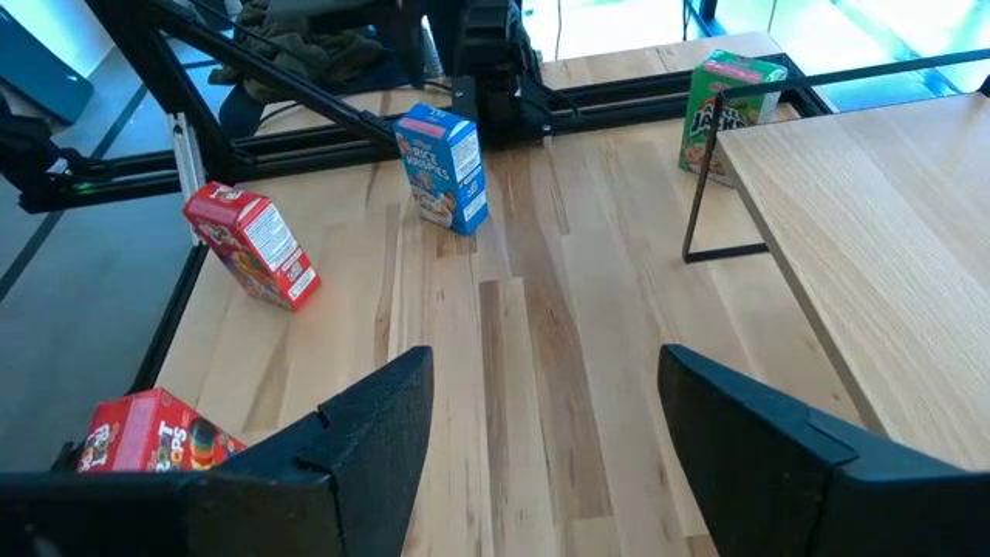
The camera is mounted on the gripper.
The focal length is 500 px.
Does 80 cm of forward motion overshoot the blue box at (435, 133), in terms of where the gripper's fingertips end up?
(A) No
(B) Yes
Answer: (B) Yes
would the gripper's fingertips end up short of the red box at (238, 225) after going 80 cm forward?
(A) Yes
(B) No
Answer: (B) No
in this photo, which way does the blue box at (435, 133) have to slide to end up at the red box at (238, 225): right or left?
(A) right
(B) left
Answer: (B) left
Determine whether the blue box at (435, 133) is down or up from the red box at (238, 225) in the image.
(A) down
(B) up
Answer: (B) up
